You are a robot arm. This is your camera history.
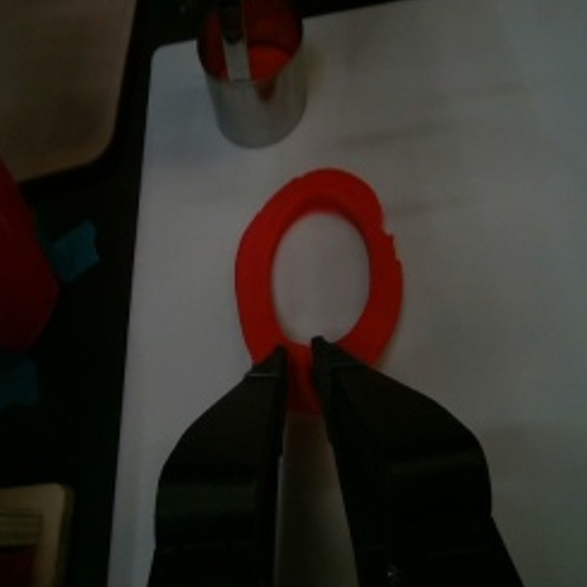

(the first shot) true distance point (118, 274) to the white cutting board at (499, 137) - 21.0 cm
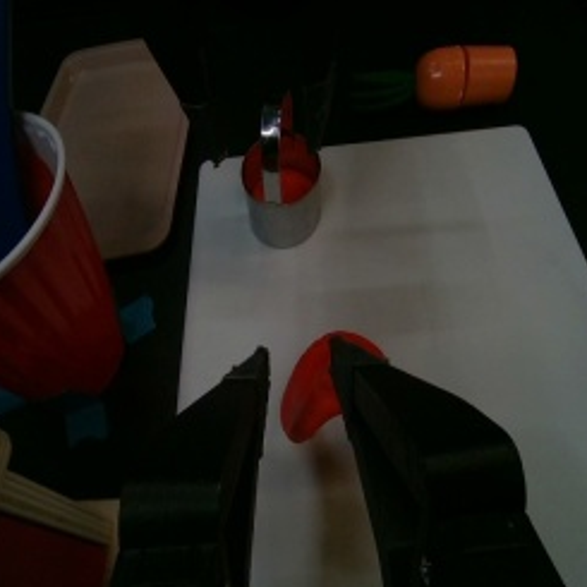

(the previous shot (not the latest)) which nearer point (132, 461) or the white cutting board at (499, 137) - point (132, 461)
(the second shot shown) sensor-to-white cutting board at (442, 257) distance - 26.3 cm
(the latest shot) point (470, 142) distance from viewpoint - 31.3 cm
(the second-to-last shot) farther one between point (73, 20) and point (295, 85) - point (73, 20)
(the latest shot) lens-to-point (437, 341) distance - 23.5 cm
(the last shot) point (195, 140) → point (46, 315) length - 19.9 cm
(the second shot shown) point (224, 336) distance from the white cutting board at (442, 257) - 15.7 cm
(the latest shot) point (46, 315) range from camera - 17.7 cm
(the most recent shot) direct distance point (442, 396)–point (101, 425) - 21.1 cm
